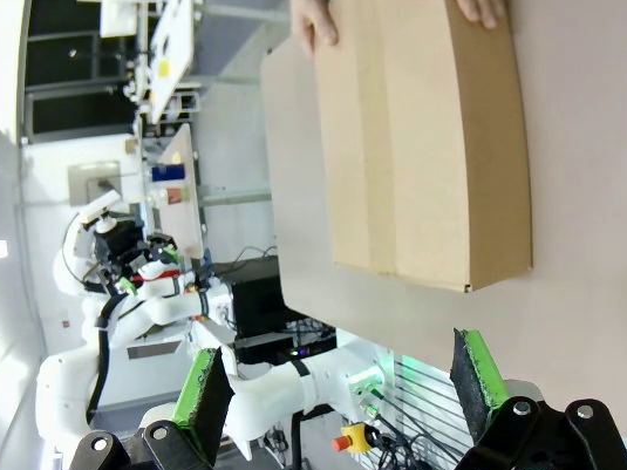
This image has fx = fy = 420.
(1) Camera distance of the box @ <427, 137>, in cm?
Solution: From where the picture was taken, the box @ <427, 137> is about 39cm away.
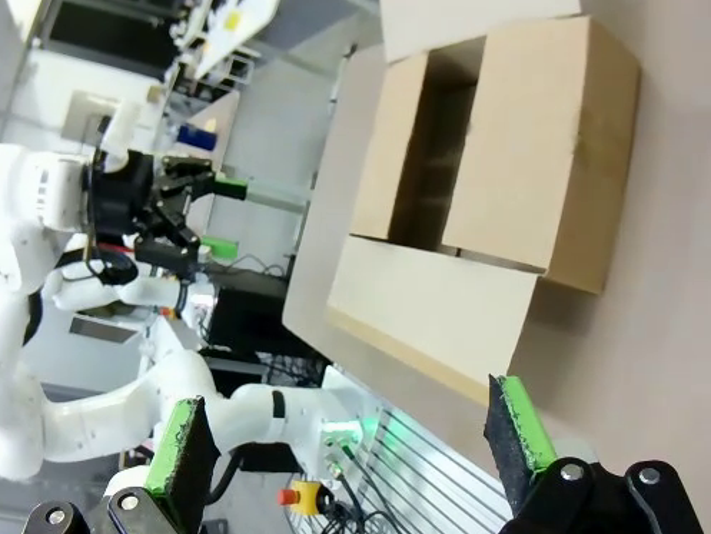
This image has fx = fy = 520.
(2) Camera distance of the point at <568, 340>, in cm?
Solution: From where the picture was taken, the point at <568, 340> is about 50cm away.
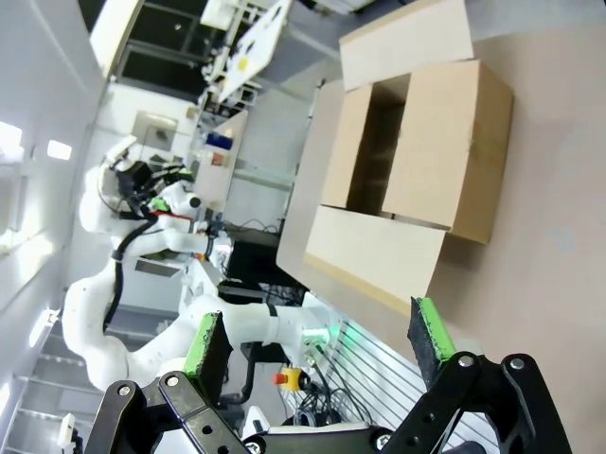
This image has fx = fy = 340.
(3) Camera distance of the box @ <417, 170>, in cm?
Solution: From where the picture was taken, the box @ <417, 170> is about 46cm away.
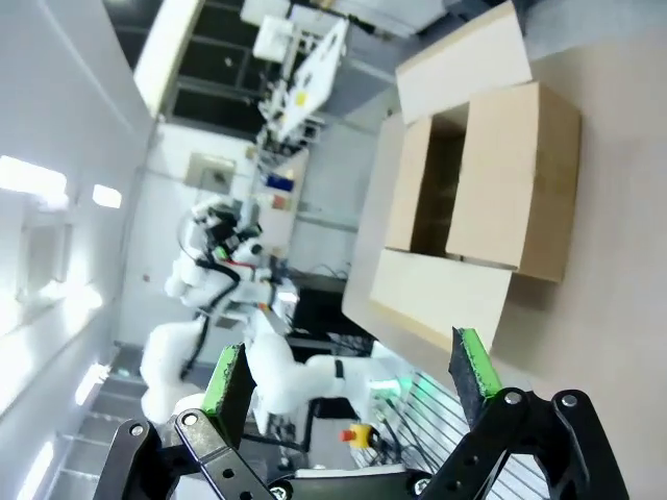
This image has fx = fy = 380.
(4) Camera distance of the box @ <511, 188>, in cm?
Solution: From where the picture was taken, the box @ <511, 188> is about 43cm away.
